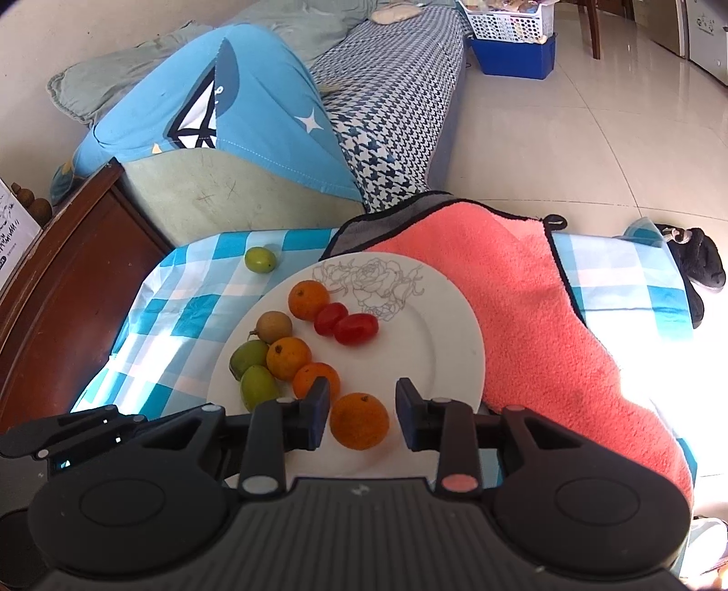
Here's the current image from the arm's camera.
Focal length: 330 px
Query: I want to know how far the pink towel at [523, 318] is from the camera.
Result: In this image, the depth of the pink towel at [523, 318] is roughly 17.4 cm.
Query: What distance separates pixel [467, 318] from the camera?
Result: Pixel [467, 318] appears at a camera distance of 20.0 cm.
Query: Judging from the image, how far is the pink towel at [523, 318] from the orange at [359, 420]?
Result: The 3D distance between the pink towel at [523, 318] and the orange at [359, 420] comes to 10.7 cm.
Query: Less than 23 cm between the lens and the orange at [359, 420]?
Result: Yes.
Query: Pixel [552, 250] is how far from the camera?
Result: The estimated depth of pixel [552, 250] from the camera is 22.5 cm.
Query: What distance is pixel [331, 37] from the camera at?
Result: The depth at pixel [331, 37] is 92.3 cm.
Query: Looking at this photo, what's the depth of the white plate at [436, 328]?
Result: The estimated depth of the white plate at [436, 328] from the camera is 21.0 cm.
